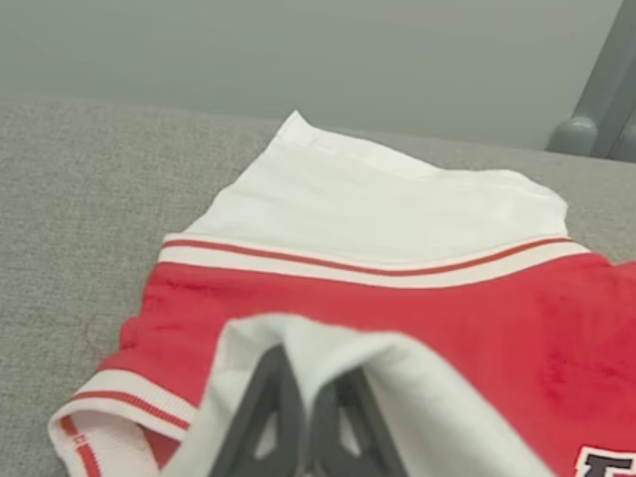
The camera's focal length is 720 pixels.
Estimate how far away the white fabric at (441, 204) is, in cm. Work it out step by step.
Actual size ~ 13.4 cm
Edges: (241, 175), (564, 222)
Size in the image = sqrt((564 - 241)**2 + (222 - 175)**2) = 326 px
Depth = focal length * actual size / size in the image = 720 * 13.4 / 326 = 29.6 cm
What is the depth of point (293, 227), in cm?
27.8
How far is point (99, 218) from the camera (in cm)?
27.2
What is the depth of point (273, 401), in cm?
9.2
